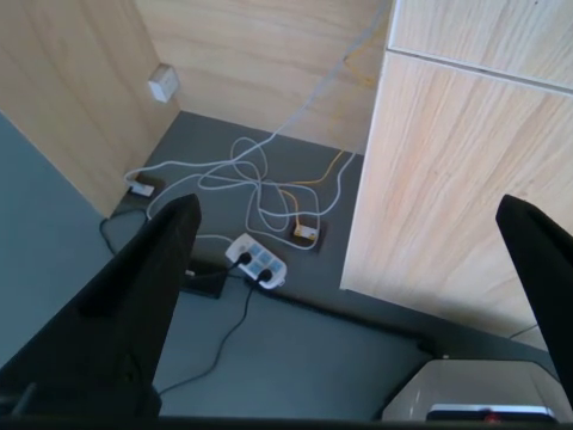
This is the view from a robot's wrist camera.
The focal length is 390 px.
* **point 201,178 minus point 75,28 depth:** 27.4 centimetres
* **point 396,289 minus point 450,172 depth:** 36.3 centimetres
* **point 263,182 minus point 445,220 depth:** 56.7 centimetres
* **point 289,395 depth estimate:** 90.0 centimetres
